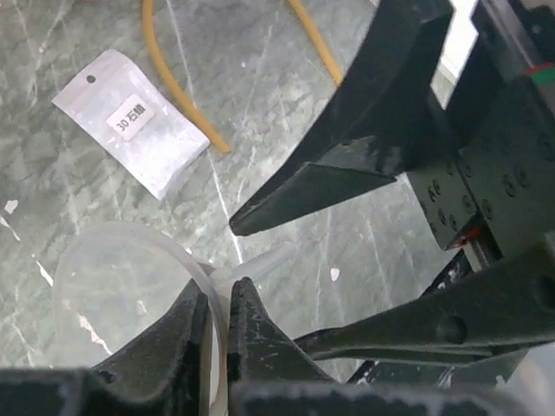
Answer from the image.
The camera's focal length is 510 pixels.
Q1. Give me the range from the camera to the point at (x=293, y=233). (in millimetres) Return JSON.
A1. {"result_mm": 399}

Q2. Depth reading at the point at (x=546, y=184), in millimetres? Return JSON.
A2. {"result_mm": 125}

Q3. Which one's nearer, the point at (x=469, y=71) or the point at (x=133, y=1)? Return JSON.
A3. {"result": "point at (x=469, y=71)"}

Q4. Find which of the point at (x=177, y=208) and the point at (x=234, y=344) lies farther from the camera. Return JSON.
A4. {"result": "point at (x=177, y=208)"}

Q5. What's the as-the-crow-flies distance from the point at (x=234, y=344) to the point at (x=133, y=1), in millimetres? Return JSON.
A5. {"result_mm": 334}

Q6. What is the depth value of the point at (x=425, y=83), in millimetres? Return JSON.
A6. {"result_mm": 156}

